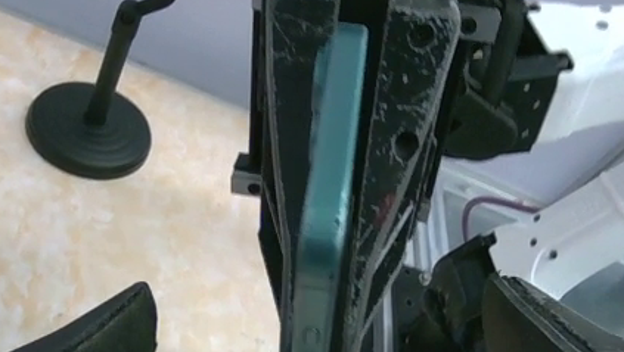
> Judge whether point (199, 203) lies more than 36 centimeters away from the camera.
yes
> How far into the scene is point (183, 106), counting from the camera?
70.3 centimeters
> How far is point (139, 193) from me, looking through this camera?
59.7 centimeters
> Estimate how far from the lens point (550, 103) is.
32.3 centimeters
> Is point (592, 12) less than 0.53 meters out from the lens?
yes
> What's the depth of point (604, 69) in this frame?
32.0 centimeters
